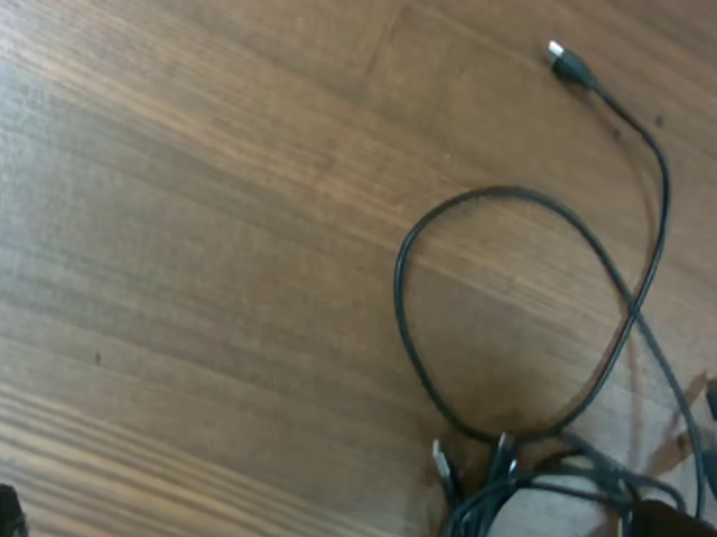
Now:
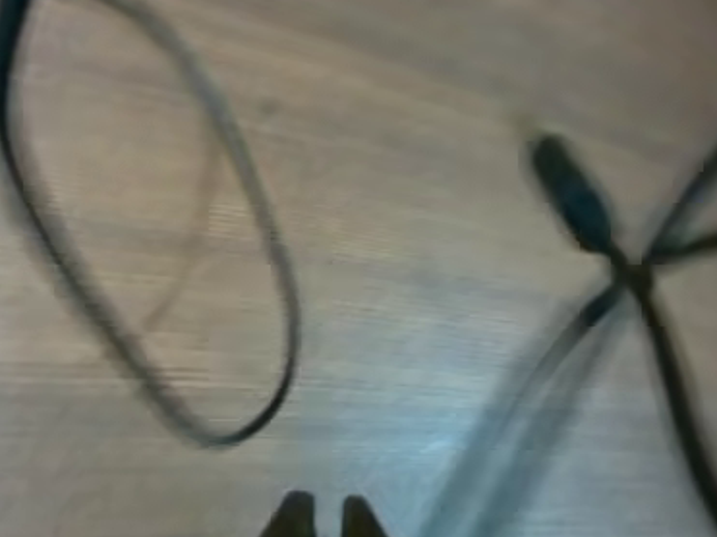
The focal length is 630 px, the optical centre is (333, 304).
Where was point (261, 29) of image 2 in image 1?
[684, 63]
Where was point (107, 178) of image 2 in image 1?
[541, 150]
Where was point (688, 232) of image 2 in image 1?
out of view
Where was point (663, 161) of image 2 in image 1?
out of view
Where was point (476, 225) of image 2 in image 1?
out of view
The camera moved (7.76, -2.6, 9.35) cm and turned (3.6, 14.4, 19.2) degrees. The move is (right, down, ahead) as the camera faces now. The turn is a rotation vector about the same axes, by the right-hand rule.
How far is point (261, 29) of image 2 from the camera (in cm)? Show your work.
Match in image 1: (684, 63)
Lens distortion: small
Without the rotation = (684, 63) rotated by (-3.6, -14.4, -19.2) degrees = (417, 58)
Parallax in x = 417 - 261 = 156 px
Pixels from centre = 417 - 333 = 84 px
Depth = (focal length · move right - pixels from centre · move ahead) / parallax = (630 · 7.76 - 84 · 9.35) / 156 = (4888.8 - 785.4) / 156 = 4103.4 / 156 = 26.3 cm
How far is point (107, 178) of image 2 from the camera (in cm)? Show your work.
Match in image 1: (541, 150)
Lens distortion: small
Without the rotation = (541, 150) rotated by (-3.6, -14.4, -19.2) degrees = (325, 165)
Parallax in x = 325 - 107 = 218 px
Pixels from centre = 325 - 333 = -8 px
Depth = (focal length · move right - pixels from centre · move ahead) / parallax = (630 · 7.76 - (-8) · 9.35) / 218 = (4888.8 - (-74.8)) / 218 = 4963.6 / 218 = 22.8 cm
